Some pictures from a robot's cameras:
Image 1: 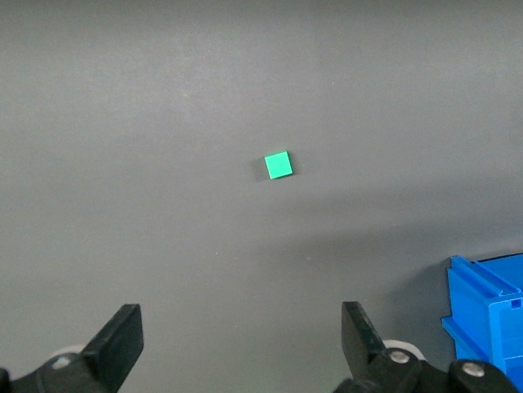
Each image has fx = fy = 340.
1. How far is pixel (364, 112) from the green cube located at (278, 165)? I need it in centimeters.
16.3
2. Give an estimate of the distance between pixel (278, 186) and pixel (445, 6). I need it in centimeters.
37.6
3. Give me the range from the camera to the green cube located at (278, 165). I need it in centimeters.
55.2
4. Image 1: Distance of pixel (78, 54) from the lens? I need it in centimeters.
53.2
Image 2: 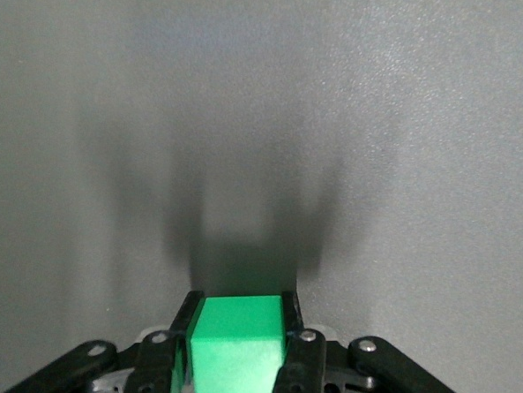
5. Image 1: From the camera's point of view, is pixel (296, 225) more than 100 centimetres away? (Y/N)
N.
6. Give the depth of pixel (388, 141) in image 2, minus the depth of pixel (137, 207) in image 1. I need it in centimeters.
-44.0
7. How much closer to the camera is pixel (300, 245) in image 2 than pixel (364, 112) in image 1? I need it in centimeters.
39.5
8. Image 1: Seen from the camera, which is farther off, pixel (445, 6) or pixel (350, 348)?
pixel (445, 6)
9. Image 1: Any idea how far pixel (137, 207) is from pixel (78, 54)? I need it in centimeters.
25.6
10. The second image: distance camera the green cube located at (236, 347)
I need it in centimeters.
12.6
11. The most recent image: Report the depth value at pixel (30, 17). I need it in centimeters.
14.8
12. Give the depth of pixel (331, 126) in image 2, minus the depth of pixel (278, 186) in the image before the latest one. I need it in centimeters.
-43.0
